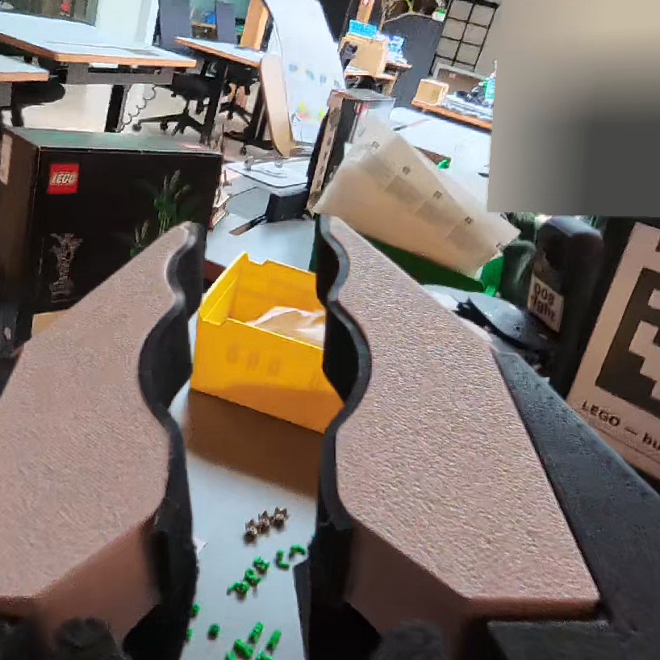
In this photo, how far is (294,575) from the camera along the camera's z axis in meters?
0.53

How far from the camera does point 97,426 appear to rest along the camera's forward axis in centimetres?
8.1

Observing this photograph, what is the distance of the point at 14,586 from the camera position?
0.06m

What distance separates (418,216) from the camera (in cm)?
97.0

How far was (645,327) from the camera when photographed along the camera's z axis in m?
0.75

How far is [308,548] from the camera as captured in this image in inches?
22.22

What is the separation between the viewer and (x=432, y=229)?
0.97m

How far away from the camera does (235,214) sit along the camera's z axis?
1.27 m
